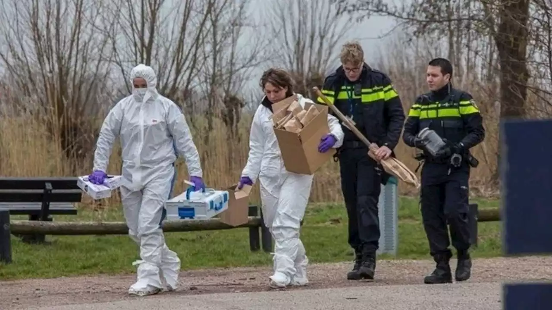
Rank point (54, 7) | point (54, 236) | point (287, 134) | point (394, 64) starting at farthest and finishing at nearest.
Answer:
1. point (394, 64)
2. point (54, 7)
3. point (54, 236)
4. point (287, 134)

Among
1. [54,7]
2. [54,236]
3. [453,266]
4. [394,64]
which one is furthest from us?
[394,64]

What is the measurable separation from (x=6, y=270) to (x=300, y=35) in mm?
41052

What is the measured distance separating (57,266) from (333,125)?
6126 mm

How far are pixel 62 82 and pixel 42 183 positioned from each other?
49.6ft

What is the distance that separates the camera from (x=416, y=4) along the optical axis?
39.7 metres

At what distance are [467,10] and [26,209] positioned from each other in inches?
575

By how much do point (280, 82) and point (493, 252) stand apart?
810cm

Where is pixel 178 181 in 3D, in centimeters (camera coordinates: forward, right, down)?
(3209, -146, 40)

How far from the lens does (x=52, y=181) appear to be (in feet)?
84.3

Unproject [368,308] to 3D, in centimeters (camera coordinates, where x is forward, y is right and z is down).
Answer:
(1397, 60, 100)

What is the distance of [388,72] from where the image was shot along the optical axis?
196ft

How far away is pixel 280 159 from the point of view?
55.1ft

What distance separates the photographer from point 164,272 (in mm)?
17078

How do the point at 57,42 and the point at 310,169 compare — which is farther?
the point at 57,42

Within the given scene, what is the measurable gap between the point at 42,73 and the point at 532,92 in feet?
36.5

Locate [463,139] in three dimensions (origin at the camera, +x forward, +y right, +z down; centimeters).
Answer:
(1670, 146, -12)

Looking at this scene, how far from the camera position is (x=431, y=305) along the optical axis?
14211 mm

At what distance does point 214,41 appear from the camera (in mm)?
45250

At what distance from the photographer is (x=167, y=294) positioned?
16.6 metres

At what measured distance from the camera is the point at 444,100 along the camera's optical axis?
1695 centimetres

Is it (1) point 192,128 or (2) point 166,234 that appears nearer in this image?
(2) point 166,234

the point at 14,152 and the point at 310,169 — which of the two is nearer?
the point at 310,169
